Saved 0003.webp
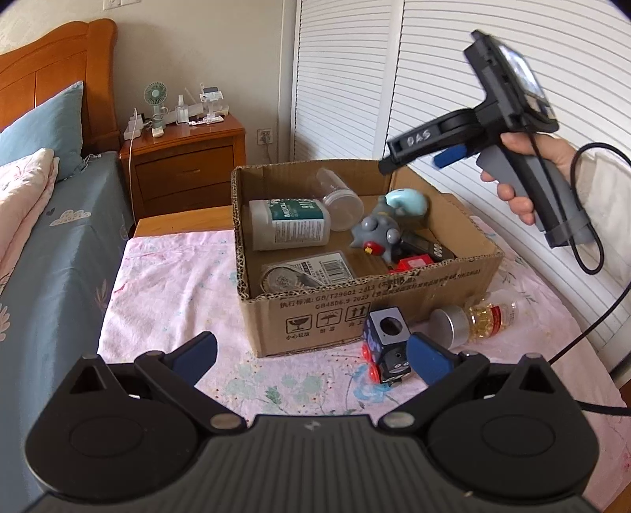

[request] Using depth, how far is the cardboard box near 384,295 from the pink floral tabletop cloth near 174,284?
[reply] Around 22.5cm.
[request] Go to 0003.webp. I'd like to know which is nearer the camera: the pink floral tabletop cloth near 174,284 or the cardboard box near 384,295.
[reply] The cardboard box.
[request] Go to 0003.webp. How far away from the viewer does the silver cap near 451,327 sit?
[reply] Around 23.0cm.
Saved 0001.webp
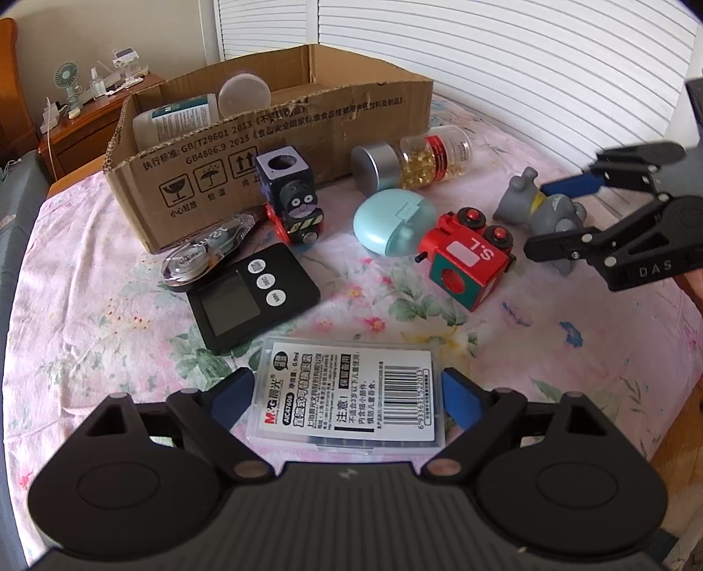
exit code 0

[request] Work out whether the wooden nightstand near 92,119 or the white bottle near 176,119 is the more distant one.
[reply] The wooden nightstand.
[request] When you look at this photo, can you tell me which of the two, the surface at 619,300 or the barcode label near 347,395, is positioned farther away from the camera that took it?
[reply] The surface at 619,300.
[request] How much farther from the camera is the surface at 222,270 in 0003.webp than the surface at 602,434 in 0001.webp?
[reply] 26.5cm.
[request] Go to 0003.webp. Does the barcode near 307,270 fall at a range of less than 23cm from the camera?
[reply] No.
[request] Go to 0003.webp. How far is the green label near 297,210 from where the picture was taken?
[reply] Around 31.2cm.
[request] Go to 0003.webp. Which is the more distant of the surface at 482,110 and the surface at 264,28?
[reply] The surface at 264,28.
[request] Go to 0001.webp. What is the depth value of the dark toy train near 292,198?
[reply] Around 17.8cm.
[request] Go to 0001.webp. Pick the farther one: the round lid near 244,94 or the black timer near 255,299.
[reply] The round lid.
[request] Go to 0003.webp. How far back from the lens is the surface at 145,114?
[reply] Around 102.0cm.
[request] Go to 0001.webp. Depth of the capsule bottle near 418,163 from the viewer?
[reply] Around 22.1cm.
